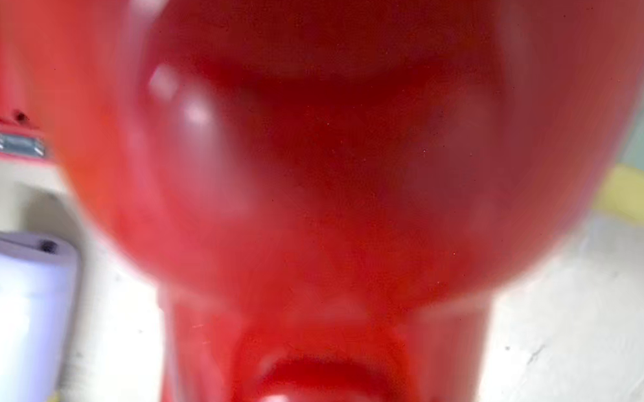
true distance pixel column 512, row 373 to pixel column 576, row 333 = 3 cm
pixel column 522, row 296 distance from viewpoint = 17 cm
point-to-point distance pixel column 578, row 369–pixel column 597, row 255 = 4 cm
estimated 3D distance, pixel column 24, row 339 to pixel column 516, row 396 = 20 cm
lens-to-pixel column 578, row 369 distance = 17 cm
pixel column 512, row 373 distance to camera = 17 cm
